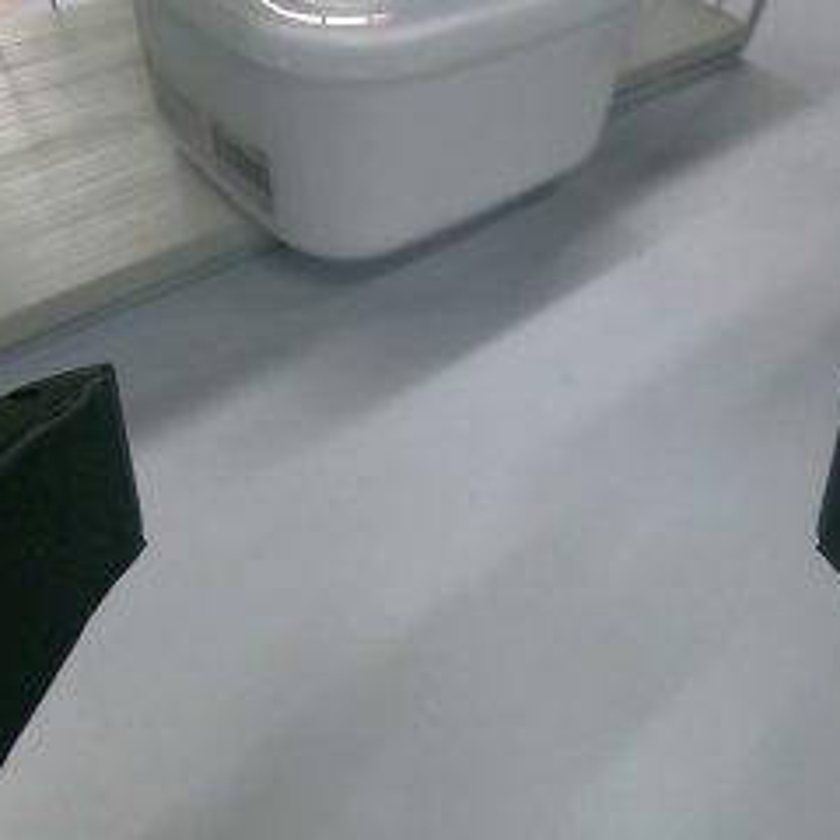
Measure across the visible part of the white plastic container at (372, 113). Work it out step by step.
Physical size ~ 11.8 cm
Edge pixels: (180, 129), (600, 129)
Size in pixels = 600 - 180 = 420 px
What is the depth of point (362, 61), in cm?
15.3
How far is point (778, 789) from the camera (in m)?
0.144
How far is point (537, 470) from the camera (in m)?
0.187
